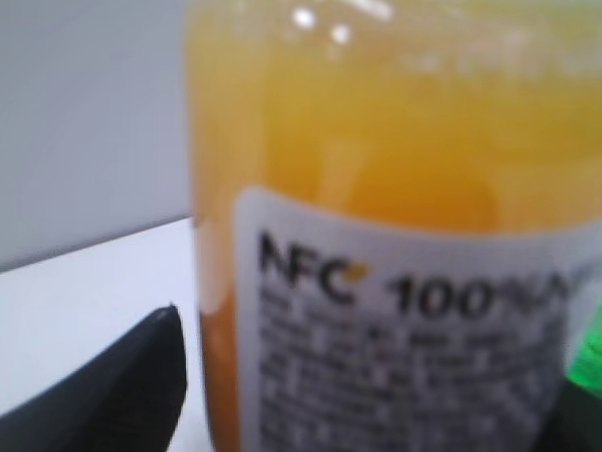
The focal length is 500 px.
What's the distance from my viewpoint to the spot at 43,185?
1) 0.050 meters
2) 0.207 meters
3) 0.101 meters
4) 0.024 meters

2

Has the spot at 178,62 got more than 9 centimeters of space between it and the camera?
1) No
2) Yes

2

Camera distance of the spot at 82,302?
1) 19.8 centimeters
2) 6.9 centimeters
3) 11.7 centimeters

1

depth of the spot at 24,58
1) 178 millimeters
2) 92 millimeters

1

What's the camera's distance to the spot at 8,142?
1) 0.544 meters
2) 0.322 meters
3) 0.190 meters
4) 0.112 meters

3

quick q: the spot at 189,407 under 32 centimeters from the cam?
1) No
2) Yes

2

